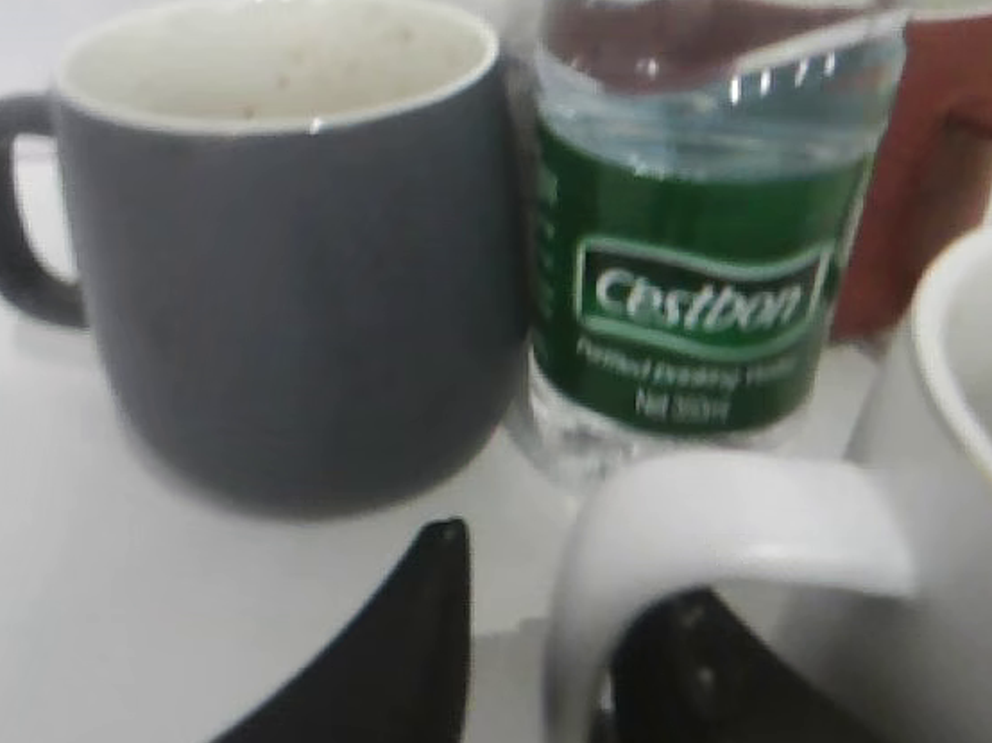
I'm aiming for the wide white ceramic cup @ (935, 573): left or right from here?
right

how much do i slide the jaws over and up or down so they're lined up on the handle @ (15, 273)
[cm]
11.5 centimetres to the left, 1.8 centimetres up

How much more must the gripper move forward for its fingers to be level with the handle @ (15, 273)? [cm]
9.0 centimetres

